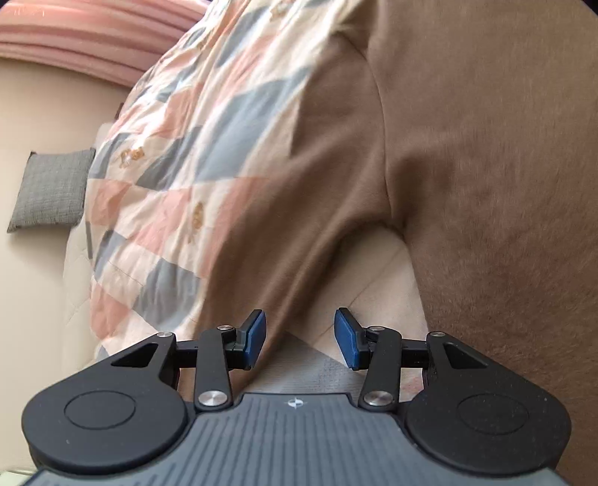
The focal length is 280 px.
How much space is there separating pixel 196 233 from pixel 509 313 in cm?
33.6

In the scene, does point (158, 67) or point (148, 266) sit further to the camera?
point (158, 67)

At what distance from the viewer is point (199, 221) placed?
0.332m

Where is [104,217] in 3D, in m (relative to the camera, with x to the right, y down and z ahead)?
(-0.478, -0.089, 0.571)

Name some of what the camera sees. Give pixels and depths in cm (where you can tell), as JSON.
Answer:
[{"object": "brown garment", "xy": [486, 186], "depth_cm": 9.8}, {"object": "grey cushion", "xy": [52, 190]}, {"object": "quilt", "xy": [179, 149], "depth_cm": 50.0}, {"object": "sleeve", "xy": [299, 209], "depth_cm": 18.1}]

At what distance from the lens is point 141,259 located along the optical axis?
0.462 metres

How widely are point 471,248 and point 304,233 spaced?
0.102m

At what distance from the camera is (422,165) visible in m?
0.125

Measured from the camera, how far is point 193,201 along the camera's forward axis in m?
0.354

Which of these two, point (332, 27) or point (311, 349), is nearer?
point (311, 349)

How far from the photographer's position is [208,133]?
357mm

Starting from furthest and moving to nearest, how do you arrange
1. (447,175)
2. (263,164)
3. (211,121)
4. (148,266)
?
1. (148,266)
2. (211,121)
3. (263,164)
4. (447,175)

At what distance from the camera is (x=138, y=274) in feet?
1.494

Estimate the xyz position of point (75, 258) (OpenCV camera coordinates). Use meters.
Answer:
(-0.847, 0.017, 0.823)

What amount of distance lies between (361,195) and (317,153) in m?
0.053

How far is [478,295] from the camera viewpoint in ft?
0.317

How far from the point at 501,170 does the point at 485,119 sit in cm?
2.8

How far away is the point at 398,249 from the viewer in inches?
5.33
